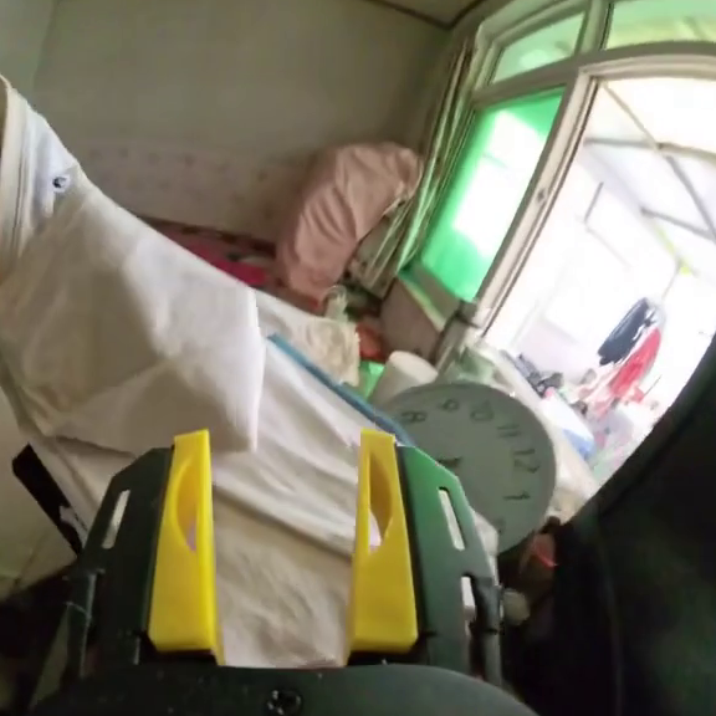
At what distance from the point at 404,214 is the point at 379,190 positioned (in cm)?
19.1

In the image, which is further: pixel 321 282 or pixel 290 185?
pixel 290 185

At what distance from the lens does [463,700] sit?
0.04m

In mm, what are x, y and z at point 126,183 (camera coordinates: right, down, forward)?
(-1667, -1463, 2189)

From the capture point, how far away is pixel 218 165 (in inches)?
90.25

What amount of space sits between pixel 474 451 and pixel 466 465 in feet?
0.11

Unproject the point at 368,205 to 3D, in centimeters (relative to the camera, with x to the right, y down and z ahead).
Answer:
(7.9, -80.0, 180.5)

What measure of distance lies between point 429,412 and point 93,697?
0.73m

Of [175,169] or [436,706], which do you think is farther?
[175,169]

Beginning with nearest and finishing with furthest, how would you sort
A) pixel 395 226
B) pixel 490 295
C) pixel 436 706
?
pixel 436 706
pixel 490 295
pixel 395 226

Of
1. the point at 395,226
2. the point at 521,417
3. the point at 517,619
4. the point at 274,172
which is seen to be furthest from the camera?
the point at 274,172

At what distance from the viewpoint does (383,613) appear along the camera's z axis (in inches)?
2.21

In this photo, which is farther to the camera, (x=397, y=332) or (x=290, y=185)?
(x=290, y=185)

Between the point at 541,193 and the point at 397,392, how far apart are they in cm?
109.3

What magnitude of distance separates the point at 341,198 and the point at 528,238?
91.9 centimetres

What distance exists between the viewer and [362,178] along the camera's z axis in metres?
1.75

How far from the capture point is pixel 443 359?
3.305 ft

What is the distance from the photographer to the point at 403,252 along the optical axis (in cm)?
194.0

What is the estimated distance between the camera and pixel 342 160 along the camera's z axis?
5.657 ft

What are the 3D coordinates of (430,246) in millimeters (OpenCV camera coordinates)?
(447, -670, 2097)

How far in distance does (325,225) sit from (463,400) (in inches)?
54.22

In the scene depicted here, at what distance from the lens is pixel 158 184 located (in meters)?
2.25

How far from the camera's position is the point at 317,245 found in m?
1.82
